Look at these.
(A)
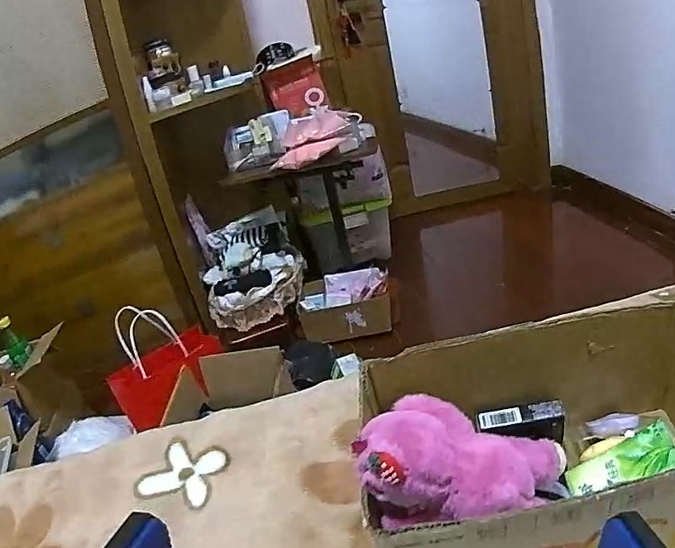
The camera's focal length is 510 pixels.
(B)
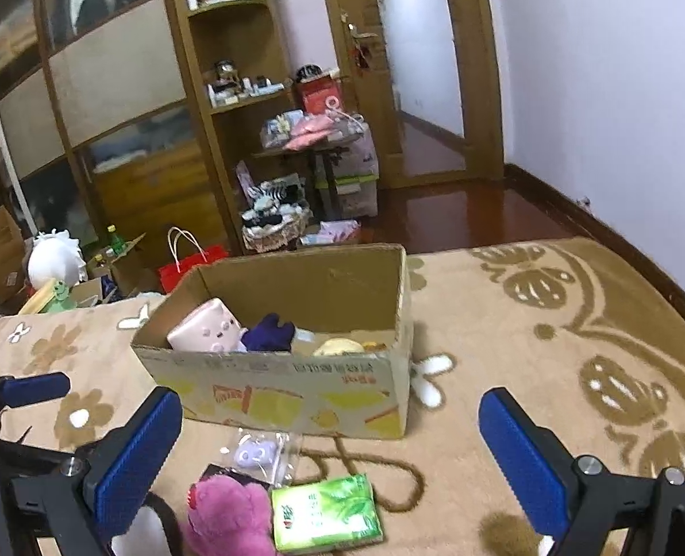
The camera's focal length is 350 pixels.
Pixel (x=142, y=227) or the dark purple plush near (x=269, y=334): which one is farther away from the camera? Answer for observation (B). That would be pixel (x=142, y=227).
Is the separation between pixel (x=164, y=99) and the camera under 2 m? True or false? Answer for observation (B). True.
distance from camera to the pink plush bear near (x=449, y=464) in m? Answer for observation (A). Approximately 0.226 m.
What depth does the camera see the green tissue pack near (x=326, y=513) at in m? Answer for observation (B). Depth: 0.206 m.
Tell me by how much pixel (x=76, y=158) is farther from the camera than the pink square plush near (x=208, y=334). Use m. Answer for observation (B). Depth difference is 0.886 m.
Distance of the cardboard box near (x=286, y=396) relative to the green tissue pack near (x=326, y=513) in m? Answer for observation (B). Looks like 0.099 m.
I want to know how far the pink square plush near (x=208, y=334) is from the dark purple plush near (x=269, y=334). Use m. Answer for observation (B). Just about 0.060 m.
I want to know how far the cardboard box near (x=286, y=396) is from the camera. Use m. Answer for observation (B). Estimated at 0.268 m.
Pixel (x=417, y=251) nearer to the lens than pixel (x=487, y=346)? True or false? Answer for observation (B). False.
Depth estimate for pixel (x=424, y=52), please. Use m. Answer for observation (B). Maybe 1.657 m.
